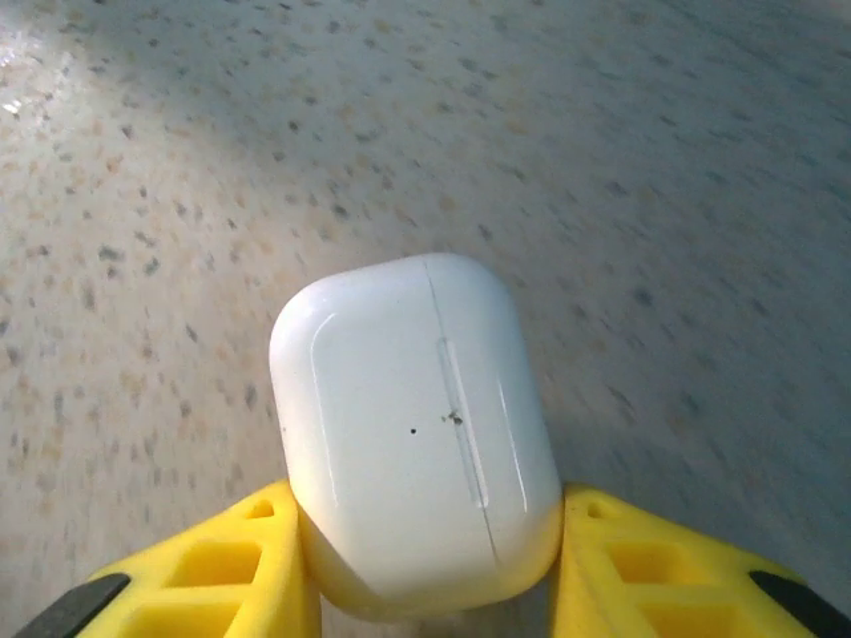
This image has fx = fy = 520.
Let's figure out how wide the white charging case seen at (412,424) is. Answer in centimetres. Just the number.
4.2

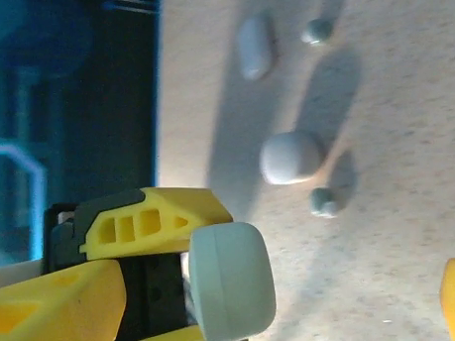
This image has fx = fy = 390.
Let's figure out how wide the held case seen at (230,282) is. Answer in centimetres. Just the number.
2.6

